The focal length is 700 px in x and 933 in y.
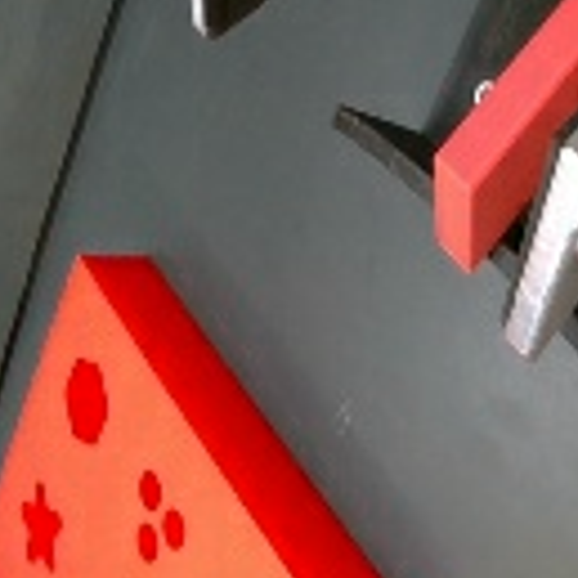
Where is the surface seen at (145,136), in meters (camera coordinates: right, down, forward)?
(-0.085, -0.068, 0.421)

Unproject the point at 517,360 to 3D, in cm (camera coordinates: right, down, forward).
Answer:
(9.6, 2.3, 29.1)

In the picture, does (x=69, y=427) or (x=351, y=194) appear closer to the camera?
(x=351, y=194)

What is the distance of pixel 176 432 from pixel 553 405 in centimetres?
17.2

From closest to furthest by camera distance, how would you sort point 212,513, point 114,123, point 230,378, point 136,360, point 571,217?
point 571,217 < point 212,513 < point 136,360 < point 230,378 < point 114,123

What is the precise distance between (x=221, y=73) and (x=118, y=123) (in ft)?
0.28

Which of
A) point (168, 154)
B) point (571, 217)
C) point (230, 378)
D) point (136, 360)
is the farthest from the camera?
point (168, 154)

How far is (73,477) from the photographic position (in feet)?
1.27

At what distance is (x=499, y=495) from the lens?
0.30m

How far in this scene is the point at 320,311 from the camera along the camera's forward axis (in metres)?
0.35

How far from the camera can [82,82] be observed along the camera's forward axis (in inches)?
17.28

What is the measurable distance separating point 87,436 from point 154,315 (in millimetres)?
63

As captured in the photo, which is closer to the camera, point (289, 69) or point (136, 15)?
point (289, 69)

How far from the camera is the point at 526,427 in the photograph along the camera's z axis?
0.29m

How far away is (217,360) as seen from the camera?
0.39 metres

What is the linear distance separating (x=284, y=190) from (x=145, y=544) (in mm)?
152

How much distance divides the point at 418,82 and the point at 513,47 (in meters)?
0.05

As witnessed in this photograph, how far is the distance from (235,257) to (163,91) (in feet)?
0.30

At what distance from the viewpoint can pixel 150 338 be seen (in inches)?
14.41

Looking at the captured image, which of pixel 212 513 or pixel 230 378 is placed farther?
pixel 230 378

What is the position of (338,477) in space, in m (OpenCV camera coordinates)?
(0.025, 0.069, 0.345)

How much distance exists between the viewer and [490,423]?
0.30m

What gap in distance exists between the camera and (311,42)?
35.0cm
